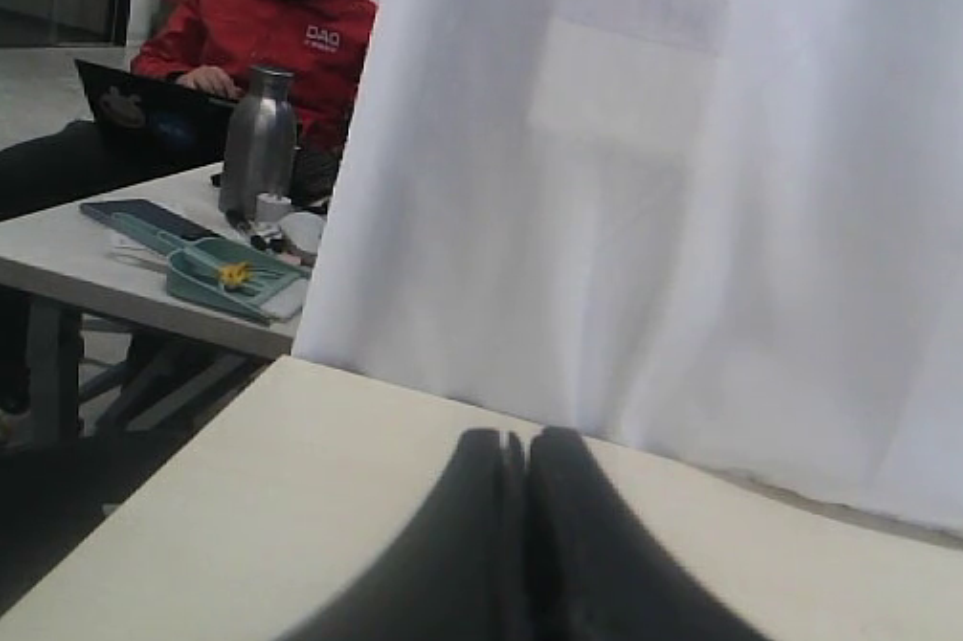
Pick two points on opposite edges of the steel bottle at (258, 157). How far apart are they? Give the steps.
True size ≈ 16.1 cm
Edge pixels: (251, 217), (271, 67)
Size in the image = √((271 - 251)² + (217 - 67)²) = 151 px
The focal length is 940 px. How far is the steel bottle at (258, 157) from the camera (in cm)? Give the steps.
Distance = focal length · true size / size in the image = 940 · 16.1 / 151 = 100.2 cm
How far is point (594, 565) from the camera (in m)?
0.082
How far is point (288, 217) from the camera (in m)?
0.991
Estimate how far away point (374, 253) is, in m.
0.659
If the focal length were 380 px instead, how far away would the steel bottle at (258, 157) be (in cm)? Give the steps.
Distance = focal length · true size / size in the image = 380 · 16.1 / 151 = 40.5 cm
